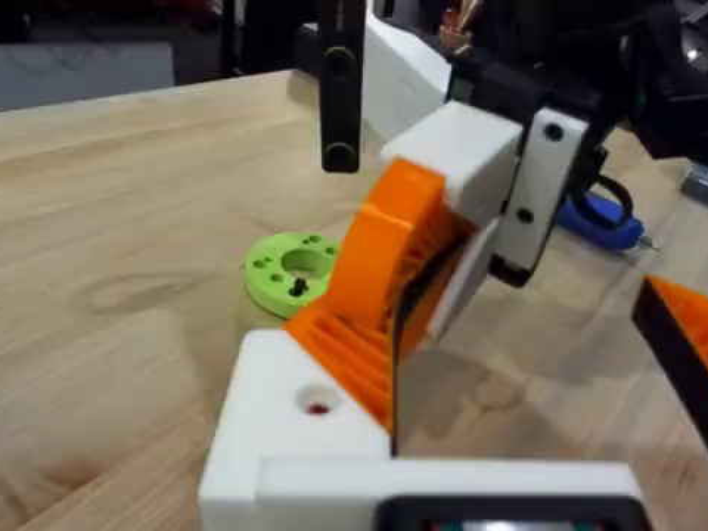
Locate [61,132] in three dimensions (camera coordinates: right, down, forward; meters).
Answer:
(-0.282, -0.129, 0.540)

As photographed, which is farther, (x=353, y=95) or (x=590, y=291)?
(x=590, y=291)

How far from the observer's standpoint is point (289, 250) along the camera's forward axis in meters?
0.43

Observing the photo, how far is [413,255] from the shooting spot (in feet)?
0.55

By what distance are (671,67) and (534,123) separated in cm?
12.5

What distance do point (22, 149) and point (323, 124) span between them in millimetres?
320

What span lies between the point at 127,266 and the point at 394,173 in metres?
0.30

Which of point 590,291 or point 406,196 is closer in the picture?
point 406,196

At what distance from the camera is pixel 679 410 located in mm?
390

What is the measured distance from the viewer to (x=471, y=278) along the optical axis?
220 mm

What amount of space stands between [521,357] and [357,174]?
27.8 centimetres

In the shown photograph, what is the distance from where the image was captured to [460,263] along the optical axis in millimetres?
210

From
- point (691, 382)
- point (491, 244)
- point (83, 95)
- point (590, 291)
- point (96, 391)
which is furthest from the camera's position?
point (83, 95)

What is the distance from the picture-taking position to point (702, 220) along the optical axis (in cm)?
66.5

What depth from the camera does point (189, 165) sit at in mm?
535

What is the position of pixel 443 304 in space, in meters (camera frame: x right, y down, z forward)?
(0.036, 0.016, 0.212)

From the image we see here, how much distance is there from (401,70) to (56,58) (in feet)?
4.66

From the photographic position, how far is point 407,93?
10.66 inches

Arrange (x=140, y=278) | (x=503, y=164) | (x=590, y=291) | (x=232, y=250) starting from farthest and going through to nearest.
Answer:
(x=590, y=291), (x=232, y=250), (x=140, y=278), (x=503, y=164)

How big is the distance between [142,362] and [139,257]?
10.5 cm

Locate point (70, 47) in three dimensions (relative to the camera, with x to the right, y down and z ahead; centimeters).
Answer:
(-71.1, -54.7, 140.4)

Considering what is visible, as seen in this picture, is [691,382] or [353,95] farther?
[353,95]

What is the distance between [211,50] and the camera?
10.757ft
